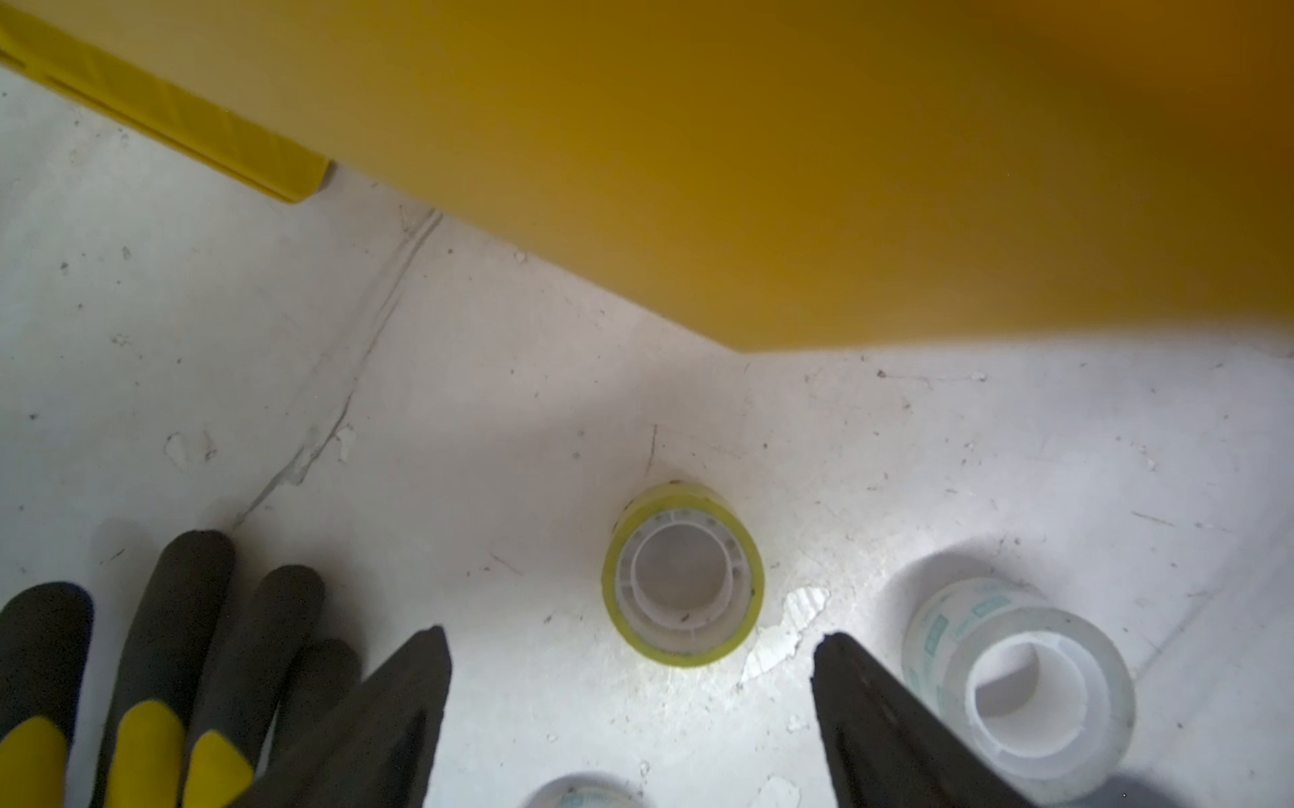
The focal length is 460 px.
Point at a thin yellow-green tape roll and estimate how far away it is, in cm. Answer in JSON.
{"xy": [680, 570], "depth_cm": 13.5}
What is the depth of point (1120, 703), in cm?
11.2
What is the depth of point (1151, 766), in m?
0.13
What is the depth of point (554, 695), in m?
0.14
